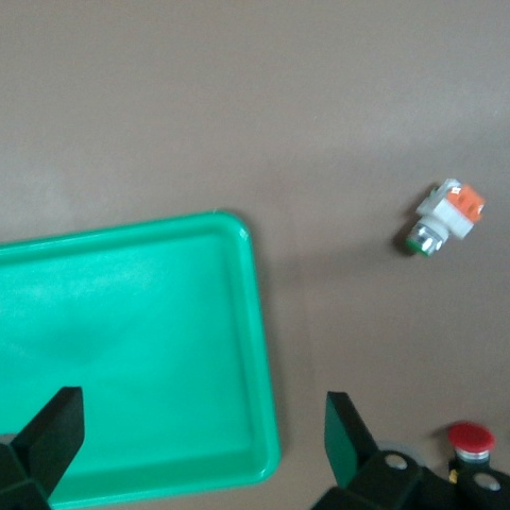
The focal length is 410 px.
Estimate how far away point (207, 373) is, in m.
0.385
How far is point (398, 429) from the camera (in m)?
0.402
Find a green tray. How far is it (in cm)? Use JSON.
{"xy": [138, 313], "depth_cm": 37.3}
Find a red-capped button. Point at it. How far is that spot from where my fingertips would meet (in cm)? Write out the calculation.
Where the fingertips would meet: pixel (204, 415), depth ≈ 16.4 cm
Red-capped button: pixel (469, 436), depth ≈ 38.6 cm
Ahead = object depth - fingertip depth = 38.6 - 16.4 = 22.2 cm
Right of the fingertips ≈ 23.6 cm
Down from the fingertips ≈ 10.5 cm
Total distance = √(ahead² + right² + down²) = √(22.2² + 23.6² + 10.5²) = 34.1 cm
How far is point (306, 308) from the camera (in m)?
0.378
